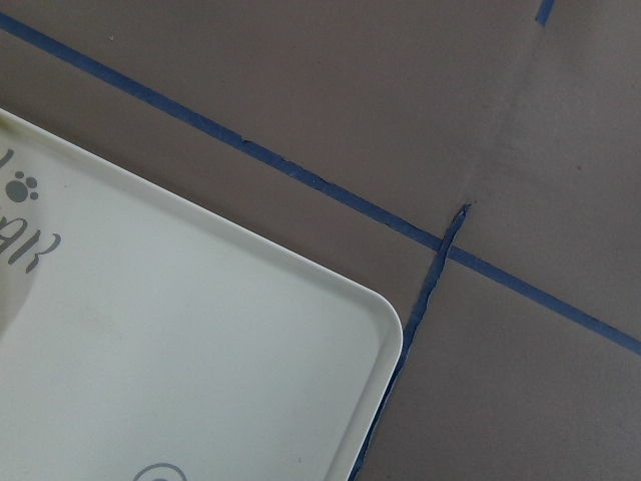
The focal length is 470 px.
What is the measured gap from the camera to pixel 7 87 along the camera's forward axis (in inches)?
11.81

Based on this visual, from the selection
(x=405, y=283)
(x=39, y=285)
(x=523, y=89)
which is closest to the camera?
(x=39, y=285)

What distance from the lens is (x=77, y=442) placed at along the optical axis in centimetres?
28.8

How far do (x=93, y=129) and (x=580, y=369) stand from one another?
15.51 inches

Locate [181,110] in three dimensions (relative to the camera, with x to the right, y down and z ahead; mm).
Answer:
(-95, -91, 319)

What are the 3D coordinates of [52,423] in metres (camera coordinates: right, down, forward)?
(-0.166, 0.111, 0.287)

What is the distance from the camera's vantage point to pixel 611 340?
366 mm

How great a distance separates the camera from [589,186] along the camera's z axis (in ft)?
1.23

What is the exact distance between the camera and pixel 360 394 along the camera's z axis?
32.3 centimetres

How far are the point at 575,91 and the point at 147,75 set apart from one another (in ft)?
1.09

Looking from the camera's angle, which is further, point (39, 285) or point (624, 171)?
point (624, 171)

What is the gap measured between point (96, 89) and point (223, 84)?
8.4cm

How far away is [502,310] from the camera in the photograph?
0.35m

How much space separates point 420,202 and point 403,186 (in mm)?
17

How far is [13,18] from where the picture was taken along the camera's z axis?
30.5 cm

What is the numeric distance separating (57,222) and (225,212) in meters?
0.11

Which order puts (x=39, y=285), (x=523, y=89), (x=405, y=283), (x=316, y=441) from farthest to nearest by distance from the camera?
(x=523, y=89) > (x=405, y=283) > (x=316, y=441) > (x=39, y=285)

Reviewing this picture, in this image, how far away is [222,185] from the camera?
1.050 ft

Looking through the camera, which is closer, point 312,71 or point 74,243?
point 74,243

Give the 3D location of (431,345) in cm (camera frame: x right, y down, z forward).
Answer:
(8.0, 7.4, 33.8)

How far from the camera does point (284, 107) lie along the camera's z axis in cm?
33.3

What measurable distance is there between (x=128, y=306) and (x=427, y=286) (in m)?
0.21
